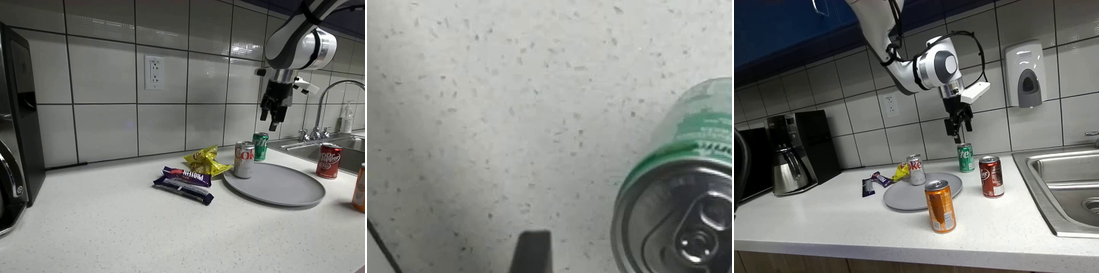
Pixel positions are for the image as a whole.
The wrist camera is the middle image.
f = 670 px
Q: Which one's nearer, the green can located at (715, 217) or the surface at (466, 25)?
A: The green can located at (715, 217).
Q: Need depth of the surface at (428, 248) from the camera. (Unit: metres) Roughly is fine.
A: 0.36 metres, roughly.
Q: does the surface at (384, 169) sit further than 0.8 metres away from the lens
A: no
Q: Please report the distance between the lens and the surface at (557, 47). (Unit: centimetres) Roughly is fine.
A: Depth: 30 centimetres.
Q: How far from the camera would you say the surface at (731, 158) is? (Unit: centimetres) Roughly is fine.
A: The depth is 19 centimetres.
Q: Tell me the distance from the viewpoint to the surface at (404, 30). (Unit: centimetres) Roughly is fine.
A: 32 centimetres or so.
